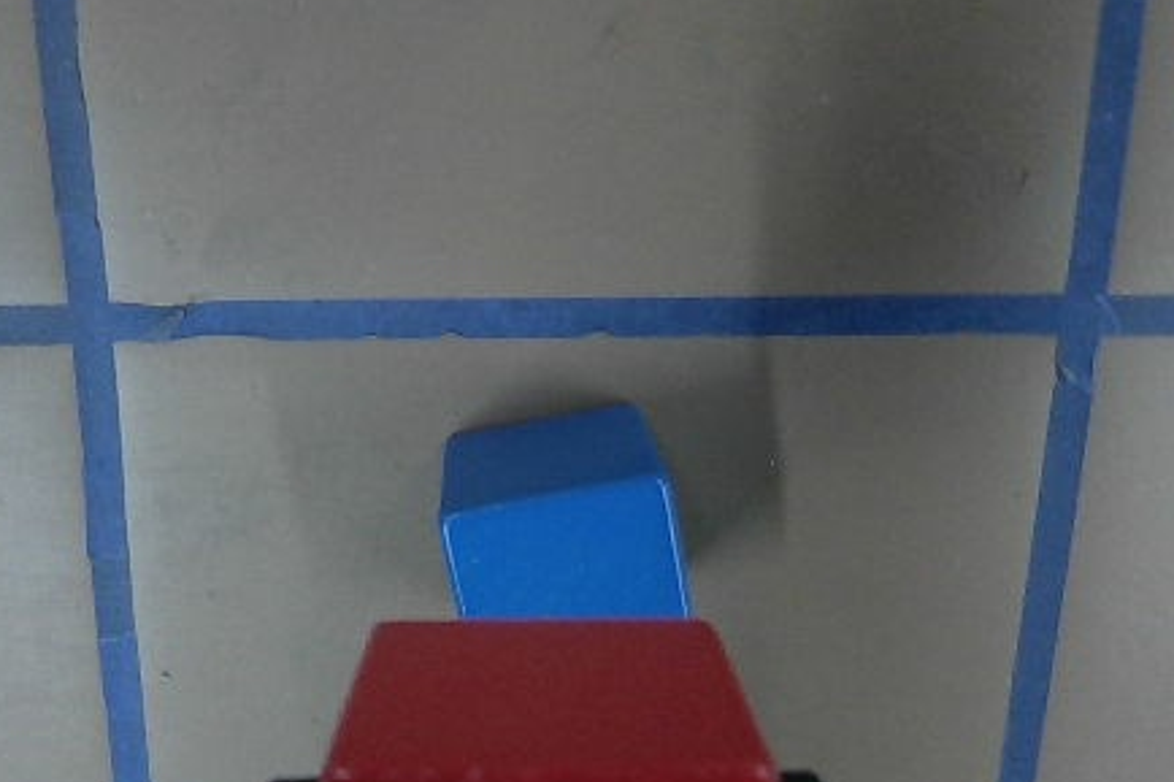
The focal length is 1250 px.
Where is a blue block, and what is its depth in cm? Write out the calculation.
Pixel: (558, 504)
Edge pixels: (442, 540), (675, 508)
Size in pixels = √((675 - 442)² + (540 - 508)²) = 235 px
True size ≈ 4.9 cm
Distance from the camera = focal length · true size / size in pixels = 1250 · 4.9 / 235 = 26.1 cm
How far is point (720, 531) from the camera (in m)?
0.316
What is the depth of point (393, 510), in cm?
31.6
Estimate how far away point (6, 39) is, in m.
0.284
